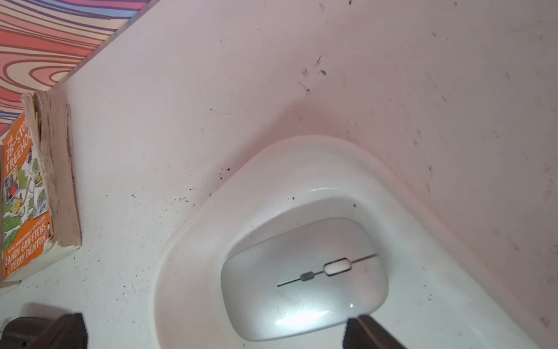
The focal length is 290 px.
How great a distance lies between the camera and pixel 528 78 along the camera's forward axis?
194mm

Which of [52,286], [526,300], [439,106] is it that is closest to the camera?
[526,300]

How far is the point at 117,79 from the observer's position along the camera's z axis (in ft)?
1.063

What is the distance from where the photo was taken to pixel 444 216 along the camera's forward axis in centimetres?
19.3

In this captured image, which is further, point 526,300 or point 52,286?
point 52,286

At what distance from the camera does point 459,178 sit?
19.4 centimetres

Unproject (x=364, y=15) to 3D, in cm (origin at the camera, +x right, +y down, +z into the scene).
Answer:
(6.2, -11.3, 23.3)

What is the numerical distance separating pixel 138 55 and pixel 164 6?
0.202 ft

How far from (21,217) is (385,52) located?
421 mm

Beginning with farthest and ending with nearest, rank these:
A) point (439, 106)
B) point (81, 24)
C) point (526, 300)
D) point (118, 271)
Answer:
point (81, 24)
point (118, 271)
point (439, 106)
point (526, 300)

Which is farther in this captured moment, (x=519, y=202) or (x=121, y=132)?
(x=121, y=132)

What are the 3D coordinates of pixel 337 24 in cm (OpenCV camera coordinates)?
(4.4, -11.0, 23.8)

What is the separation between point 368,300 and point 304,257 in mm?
41

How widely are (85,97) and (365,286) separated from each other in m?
0.381

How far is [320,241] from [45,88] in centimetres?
49.3

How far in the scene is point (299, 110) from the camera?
235 millimetres

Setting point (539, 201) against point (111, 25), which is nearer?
point (539, 201)

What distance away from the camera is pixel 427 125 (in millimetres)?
205

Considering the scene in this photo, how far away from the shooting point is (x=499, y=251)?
0.599 ft

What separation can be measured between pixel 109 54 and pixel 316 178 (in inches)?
12.38

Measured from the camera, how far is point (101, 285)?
0.896ft

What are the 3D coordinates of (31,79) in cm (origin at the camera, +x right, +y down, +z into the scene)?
(-39.1, -14.1, 38.2)

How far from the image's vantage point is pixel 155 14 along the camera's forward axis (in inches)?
12.55
